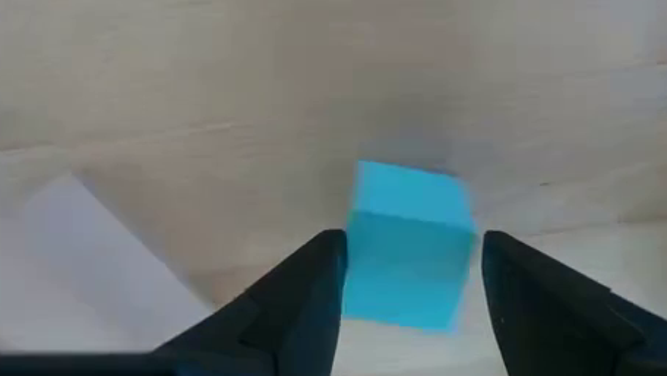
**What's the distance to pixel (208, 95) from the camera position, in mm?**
130 mm

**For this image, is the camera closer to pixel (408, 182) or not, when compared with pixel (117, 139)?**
yes

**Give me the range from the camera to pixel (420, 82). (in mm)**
123 mm

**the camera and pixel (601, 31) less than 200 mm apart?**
yes

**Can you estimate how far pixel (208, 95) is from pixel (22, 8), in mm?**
50 mm

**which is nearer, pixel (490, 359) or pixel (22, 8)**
pixel (22, 8)

